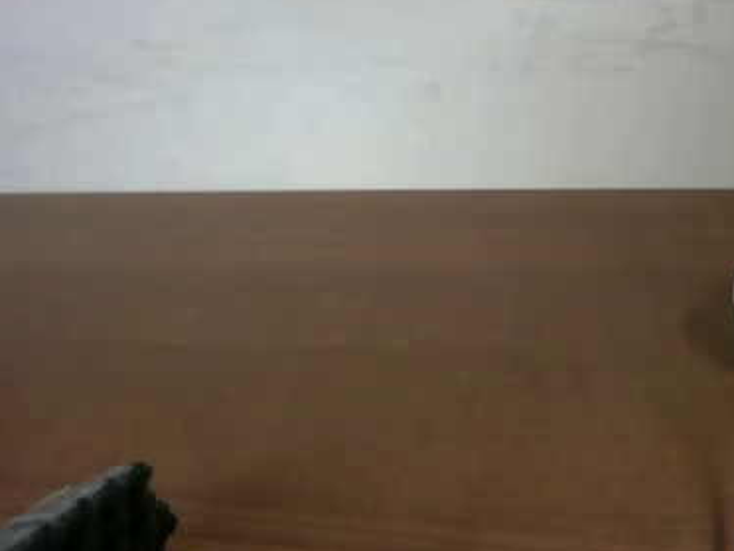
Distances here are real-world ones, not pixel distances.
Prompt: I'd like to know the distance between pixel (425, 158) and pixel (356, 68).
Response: approx. 105 millimetres

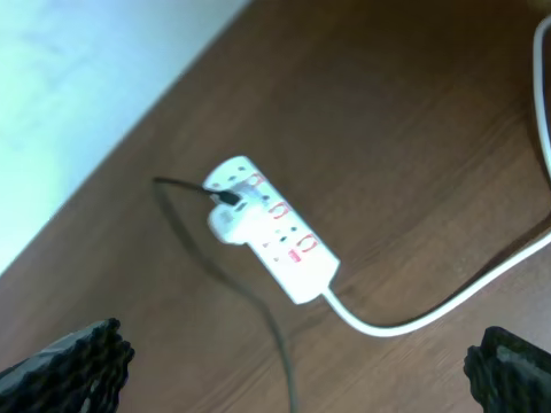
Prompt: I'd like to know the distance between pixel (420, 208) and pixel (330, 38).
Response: approx. 269 millimetres

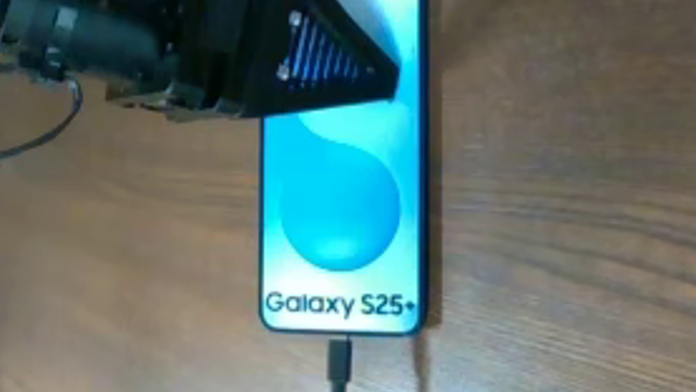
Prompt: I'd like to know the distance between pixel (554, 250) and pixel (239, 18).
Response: approx. 144 millimetres

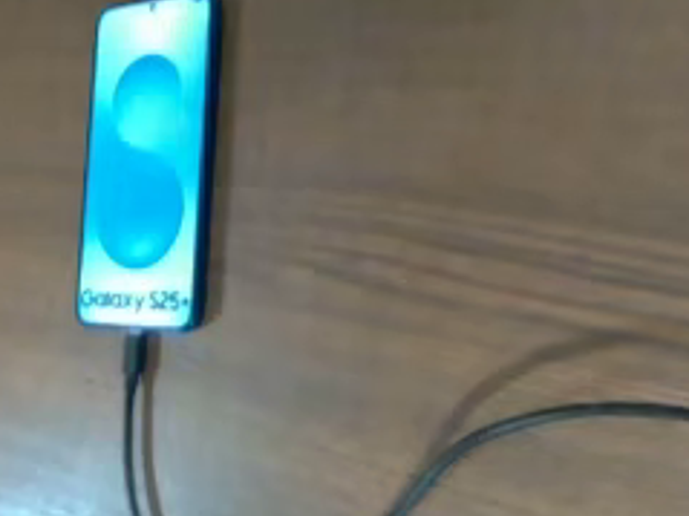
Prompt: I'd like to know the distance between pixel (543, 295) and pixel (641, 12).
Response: approx. 109 millimetres

